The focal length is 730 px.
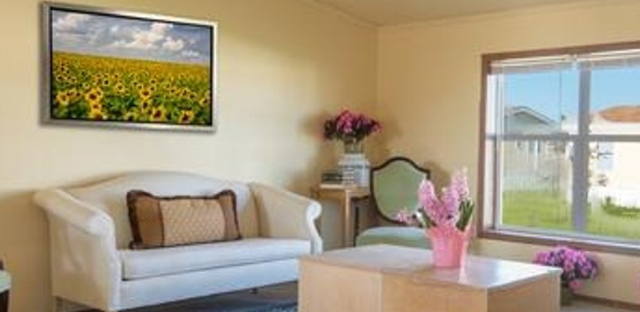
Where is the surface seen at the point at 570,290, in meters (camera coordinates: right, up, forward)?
(1.69, -0.90, 4.79)

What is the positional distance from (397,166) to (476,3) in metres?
1.39

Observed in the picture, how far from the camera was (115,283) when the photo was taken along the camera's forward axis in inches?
151

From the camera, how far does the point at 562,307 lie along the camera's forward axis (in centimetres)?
470

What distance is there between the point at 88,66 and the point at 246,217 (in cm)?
141

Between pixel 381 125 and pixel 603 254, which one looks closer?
pixel 603 254

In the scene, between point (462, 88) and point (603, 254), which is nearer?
point (603, 254)

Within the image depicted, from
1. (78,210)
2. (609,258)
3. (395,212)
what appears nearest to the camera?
(78,210)

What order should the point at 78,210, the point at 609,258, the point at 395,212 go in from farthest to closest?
the point at 395,212
the point at 609,258
the point at 78,210

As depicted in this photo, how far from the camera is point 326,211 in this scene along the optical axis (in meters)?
6.01

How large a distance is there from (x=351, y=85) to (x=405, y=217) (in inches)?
111

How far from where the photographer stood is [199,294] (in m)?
4.19

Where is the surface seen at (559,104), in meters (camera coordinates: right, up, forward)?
(1.75, 0.37, 5.18)

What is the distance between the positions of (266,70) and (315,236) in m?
1.40

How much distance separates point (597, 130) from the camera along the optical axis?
498 cm

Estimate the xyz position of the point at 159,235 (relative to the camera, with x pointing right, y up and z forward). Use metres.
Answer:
(-0.92, -0.46, 4.40)

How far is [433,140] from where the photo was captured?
5.83 meters

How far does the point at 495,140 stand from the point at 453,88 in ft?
1.74

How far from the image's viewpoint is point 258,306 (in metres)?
4.81

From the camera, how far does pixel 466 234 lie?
10.4 ft

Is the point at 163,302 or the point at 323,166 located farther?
the point at 323,166

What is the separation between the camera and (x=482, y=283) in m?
2.77

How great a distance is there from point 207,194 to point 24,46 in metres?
1.40
